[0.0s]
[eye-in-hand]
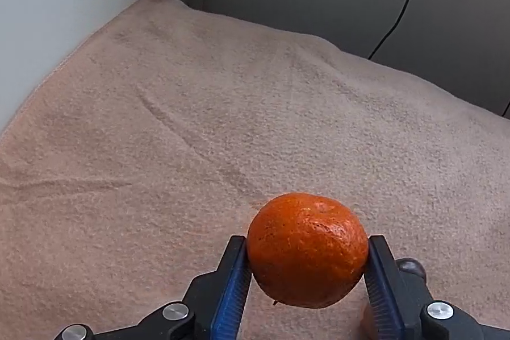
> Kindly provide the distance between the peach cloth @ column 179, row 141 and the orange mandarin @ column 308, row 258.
Roughly 125 millimetres.
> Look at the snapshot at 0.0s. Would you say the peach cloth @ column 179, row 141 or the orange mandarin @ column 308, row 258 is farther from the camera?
The peach cloth.
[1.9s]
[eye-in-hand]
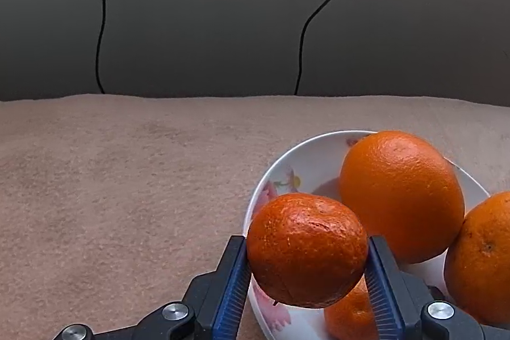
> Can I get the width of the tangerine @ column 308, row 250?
Roughly 37 millimetres.
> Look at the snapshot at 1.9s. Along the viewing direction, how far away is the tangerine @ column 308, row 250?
Roughly 98 millimetres.
